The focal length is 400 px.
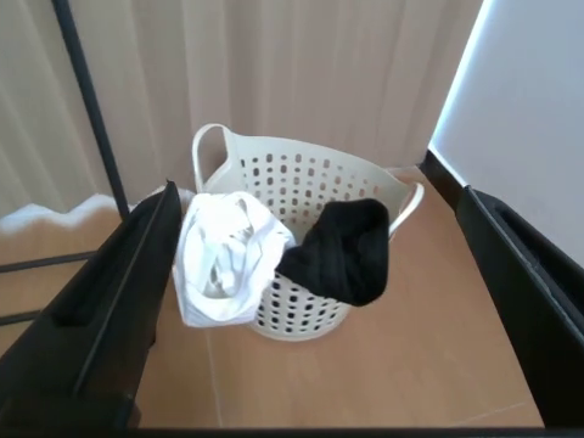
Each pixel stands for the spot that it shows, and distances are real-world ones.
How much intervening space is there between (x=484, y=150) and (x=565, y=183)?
273 mm

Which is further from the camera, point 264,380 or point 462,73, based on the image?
point 462,73

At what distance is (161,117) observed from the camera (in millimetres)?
1063

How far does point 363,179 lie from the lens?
92.9 cm

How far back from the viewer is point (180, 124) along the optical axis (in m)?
1.07

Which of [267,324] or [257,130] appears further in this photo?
[257,130]

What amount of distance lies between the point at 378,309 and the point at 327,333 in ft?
0.50

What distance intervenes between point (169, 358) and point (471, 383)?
0.68 m

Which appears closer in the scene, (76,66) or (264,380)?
(76,66)

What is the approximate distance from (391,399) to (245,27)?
2.953ft

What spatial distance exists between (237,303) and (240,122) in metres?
0.61

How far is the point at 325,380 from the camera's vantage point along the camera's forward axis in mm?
867

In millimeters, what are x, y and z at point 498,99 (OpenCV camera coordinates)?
(560, -325, 1074)

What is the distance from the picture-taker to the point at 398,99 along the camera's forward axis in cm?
120.5

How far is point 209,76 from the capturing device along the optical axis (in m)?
1.00

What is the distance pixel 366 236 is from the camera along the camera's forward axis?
672 millimetres

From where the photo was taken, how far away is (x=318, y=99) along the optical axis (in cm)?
112.9

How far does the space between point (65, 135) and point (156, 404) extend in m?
0.70

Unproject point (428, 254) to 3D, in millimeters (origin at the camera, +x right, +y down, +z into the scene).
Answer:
(399, 104, 1157)

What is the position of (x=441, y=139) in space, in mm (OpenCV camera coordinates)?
(504, -269, 1341)

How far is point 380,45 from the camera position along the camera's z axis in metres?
1.06

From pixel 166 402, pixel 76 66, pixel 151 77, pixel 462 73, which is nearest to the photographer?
pixel 76 66

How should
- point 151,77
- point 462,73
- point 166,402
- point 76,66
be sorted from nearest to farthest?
point 76,66 < point 166,402 < point 151,77 < point 462,73
